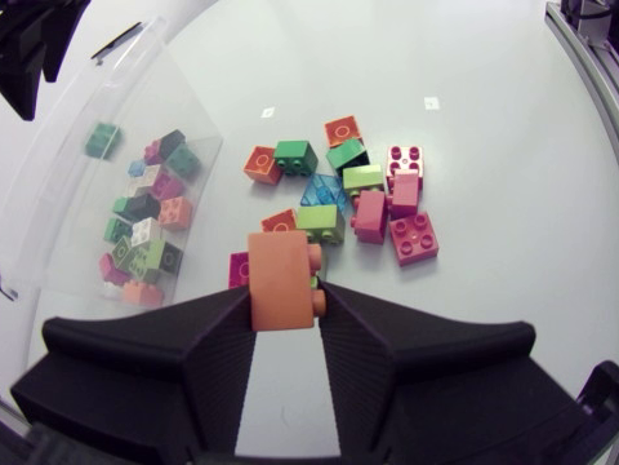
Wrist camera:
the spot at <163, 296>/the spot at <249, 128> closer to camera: the spot at <163, 296>
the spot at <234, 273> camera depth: 24.4 cm
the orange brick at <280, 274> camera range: 8.9 cm
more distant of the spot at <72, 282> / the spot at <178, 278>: the spot at <178, 278>
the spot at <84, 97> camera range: 27.0 cm
